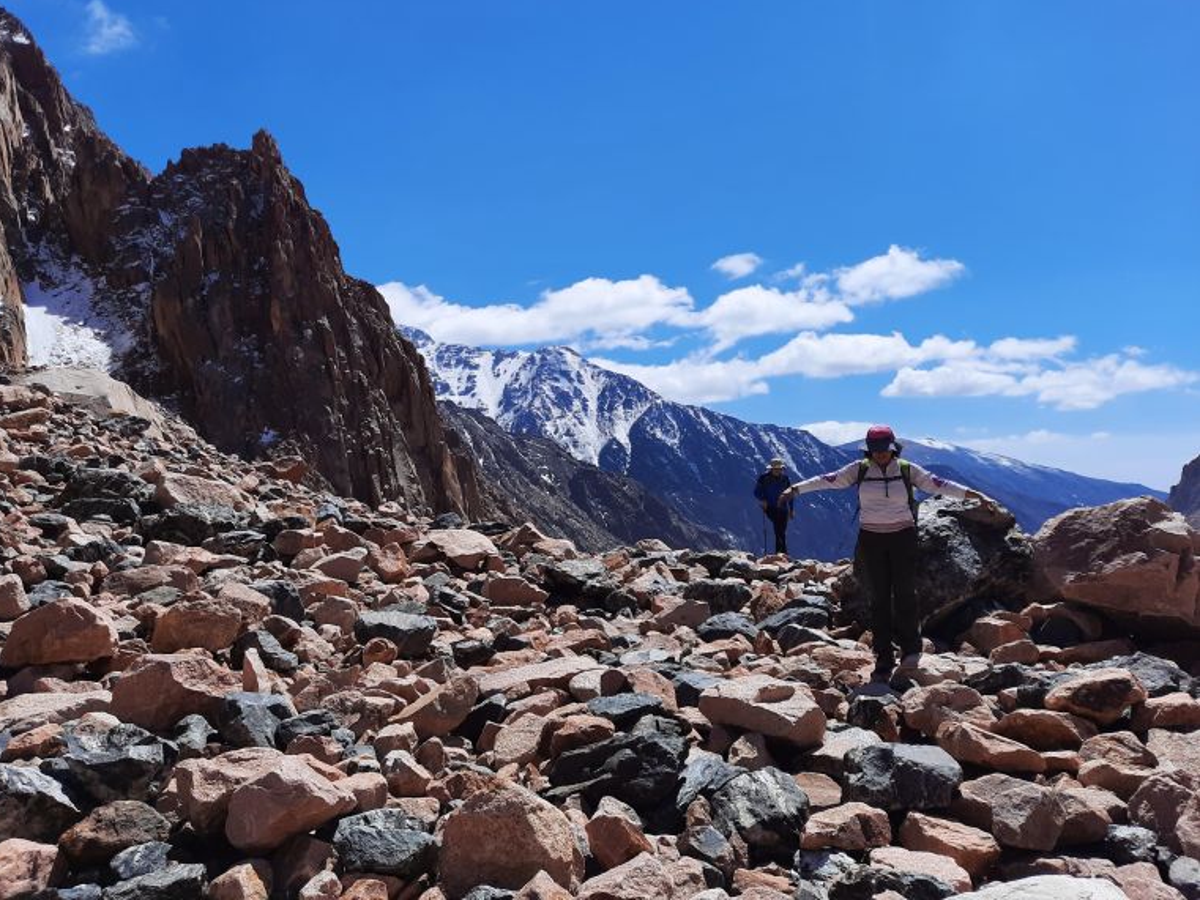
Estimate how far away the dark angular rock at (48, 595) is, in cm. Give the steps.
Opposite edges: (29, 600), (70, 586)
Real span ≈ 36.0 cm
Apparent span = √((70 − 29)² + (600 − 586)²) = 43 px
Focal length ≈ 910 px
Depth = focal length × real span ÷ apparent span = 910 × 36.0 ÷ 43 = 761.9 cm
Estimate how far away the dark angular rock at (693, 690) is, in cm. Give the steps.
Opposite edges: (672, 681), (721, 681)
Real span ≈ 33.9 cm
Apparent span = 721 − 672 = 49 px
Depth = focal length × real span ÷ apparent span = 910 × 33.9 ÷ 49 = 629.6 cm
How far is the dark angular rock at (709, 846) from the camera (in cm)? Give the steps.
Opposite edges: (679, 834), (740, 864)
Real span ≈ 32.7 cm
Apparent span = √((740 − 679)² + (864 − 834)²) = 68 px
Depth = focal length × real span ÷ apparent span = 910 × 32.7 ÷ 68 = 437.6 cm
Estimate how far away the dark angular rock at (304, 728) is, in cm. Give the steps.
Opposite edges: (276, 738), (338, 721)
Real span ≈ 37.3 cm
Apparent span = √((338 − 276)² + (738 − 721)²) = 64 px
Depth = focal length × real span ÷ apparent span = 910 × 37.3 ÷ 64 = 530.4 cm
